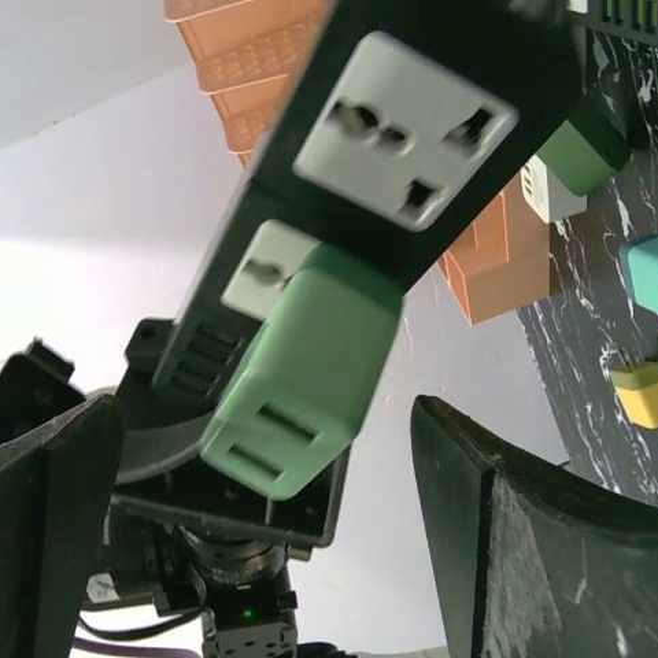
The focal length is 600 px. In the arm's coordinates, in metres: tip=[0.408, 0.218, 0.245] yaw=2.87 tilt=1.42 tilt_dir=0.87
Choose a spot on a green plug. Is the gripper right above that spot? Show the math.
Green plug: pixel (303, 370)
Where the gripper would land: right of the picture
Error right in the picture: about -0.017 m
Error up in the picture: about 0.024 m
Picture right, in the arm's axes = (cos(yaw), sin(yaw)) = (cos(2.87), sin(2.87)) = (-0.963, 0.268)
Picture up, in the arm's axes = (-sin(yaw), cos(yaw)) = (-0.268, -0.963)
Move = error right * picture right + error up * picture up = -0.017 * (-0.963, 0.268) + 0.024 * (-0.268, -0.963) = (0.010, -0.028) m
Target = tip + move = (0.408, 0.218) + (0.010, -0.028) = (0.418, 0.190) m
Length of the move = sqrt(0.010^2 + (-0.028)^2) = 0.030 m
Lined up (within 0.02 m)? 0.030 >= 0.02, so no
